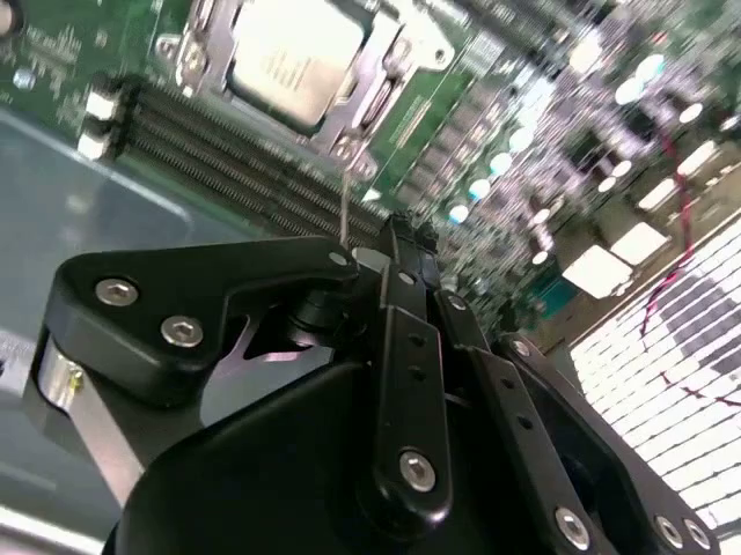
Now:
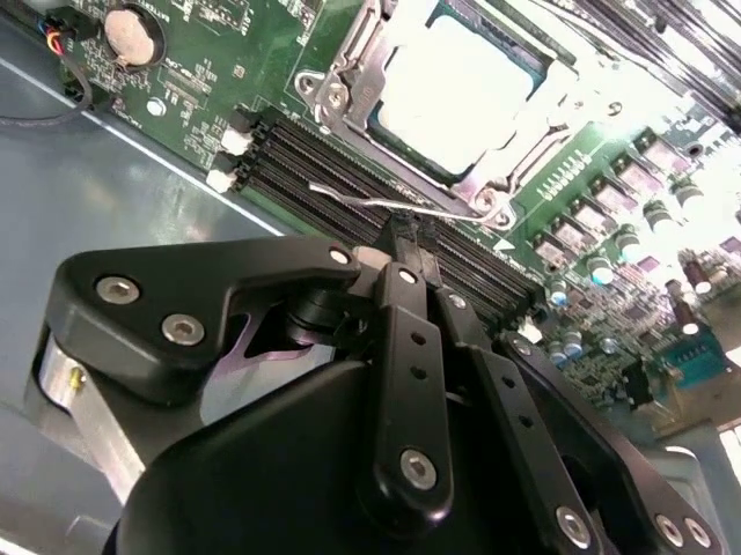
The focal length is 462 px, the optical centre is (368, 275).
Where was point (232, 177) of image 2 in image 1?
[103, 143]
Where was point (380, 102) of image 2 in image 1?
[233, 61]
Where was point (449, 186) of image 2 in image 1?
[309, 139]
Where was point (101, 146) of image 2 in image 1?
out of view
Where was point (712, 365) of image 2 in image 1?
[564, 292]
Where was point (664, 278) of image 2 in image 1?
[514, 214]
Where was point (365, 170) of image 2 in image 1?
[231, 130]
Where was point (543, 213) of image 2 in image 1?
[400, 160]
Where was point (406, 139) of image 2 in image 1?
[263, 96]
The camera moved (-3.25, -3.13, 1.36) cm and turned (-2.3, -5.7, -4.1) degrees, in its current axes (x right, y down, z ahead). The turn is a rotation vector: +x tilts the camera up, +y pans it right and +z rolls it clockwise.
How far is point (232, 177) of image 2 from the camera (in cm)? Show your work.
Match in image 1: (103, 143)
Lens distortion: small
Corrected for the turn = (103, 143) rotated by (2.3, 5.7, 4.1) degrees = (168, 113)
Shift in x = 168 - 232 = -64 px
Pixels from centre = 168 - 368 = -200 px
Depth = (focal length * move right - pixels from centre * move ahead) / shift = (462 * (-3.25) - (-200) * 1.36) / (-64) = (-1501.5 - (-272)) / (-64) = -1229.5 / (-64) = 19.2 cm
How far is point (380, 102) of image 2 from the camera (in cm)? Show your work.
Match in image 1: (233, 61)
Lens distortion: small
Corrected for the turn = (233, 61) rotated by (2.3, 5.7, 4.1) degrees = (296, 36)
Shift in x = 296 - 380 = -84 px
Pixels from centre = 296 - 368 = -72 px
Depth = (focal length * move right - pixels from centre * move ahead) / shift = (462 * (-3.25) - (-72) * 1.36) / (-84) = (-1501.5 - (-97.92)) / (-84) = -1403.58 / (-84) = 16.7 cm
